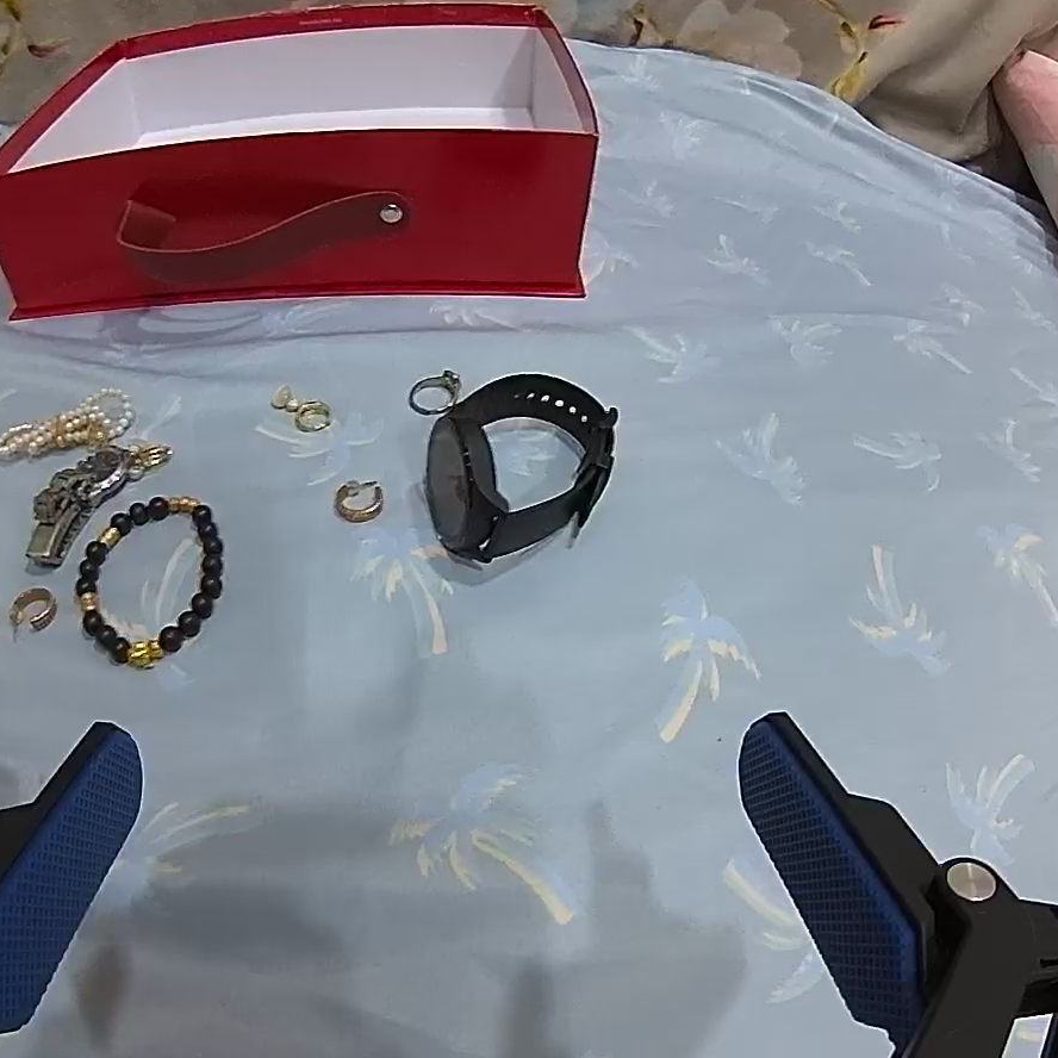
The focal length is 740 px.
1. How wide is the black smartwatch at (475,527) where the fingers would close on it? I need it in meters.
0.073 meters
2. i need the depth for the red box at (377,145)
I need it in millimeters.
303 millimeters
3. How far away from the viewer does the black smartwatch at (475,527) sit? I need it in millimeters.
239 millimeters
